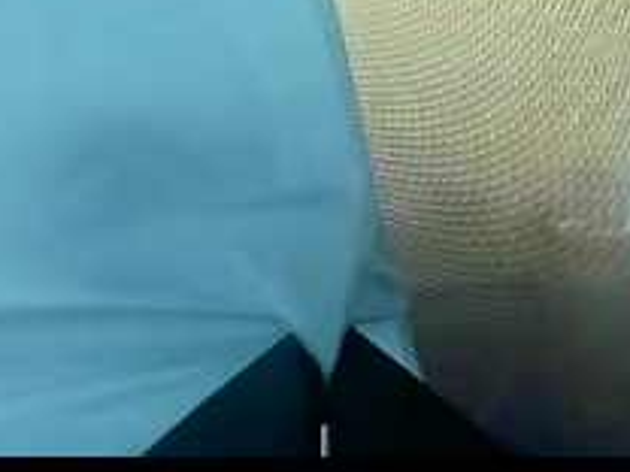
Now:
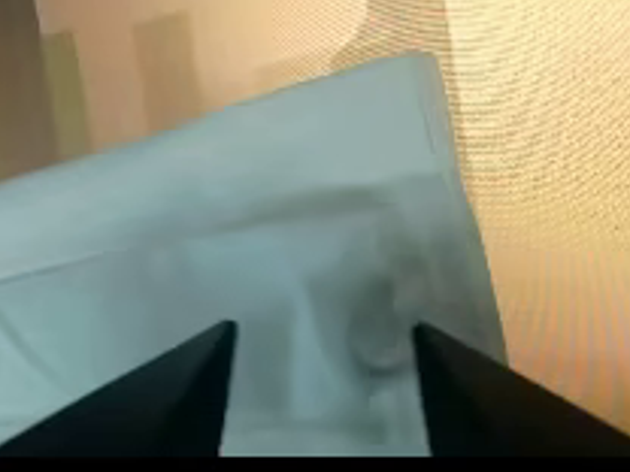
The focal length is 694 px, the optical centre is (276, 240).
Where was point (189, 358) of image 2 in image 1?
on the gripper
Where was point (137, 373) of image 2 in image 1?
on the gripper
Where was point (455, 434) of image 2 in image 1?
on the gripper
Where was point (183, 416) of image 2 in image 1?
on the gripper
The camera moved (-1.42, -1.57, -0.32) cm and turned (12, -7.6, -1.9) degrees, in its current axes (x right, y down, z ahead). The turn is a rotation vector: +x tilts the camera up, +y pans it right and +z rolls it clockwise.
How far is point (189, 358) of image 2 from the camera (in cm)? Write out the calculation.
In image 1: it moves with the camera, so can't triangulate
Estimated depth ≈ 13.8 cm
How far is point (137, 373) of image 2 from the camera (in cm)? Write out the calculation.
In image 1: it moves with the camera, so can't triangulate
Estimated depth ≈ 12.9 cm
